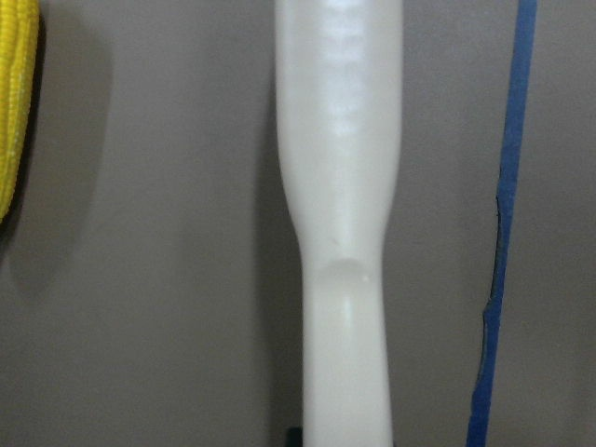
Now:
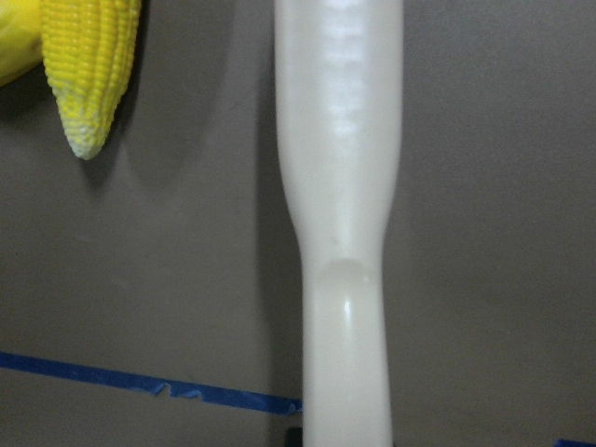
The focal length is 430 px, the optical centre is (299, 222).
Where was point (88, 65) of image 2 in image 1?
out of view
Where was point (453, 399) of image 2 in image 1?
out of view
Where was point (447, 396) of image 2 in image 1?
out of view
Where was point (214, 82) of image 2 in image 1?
[82, 207]
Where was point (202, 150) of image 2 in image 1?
[70, 263]
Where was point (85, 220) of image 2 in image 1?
out of view
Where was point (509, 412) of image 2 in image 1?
out of view
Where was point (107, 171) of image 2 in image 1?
out of view
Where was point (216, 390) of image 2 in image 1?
out of view
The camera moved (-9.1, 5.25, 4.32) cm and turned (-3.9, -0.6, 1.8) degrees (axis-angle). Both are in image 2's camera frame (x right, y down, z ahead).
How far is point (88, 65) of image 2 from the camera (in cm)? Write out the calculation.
Same point in image 1: out of view, so can't triangulate
Depth: about 20.8 cm
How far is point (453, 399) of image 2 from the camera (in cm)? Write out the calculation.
Same point in image 1: out of view, so can't triangulate
Depth: about 22.6 cm
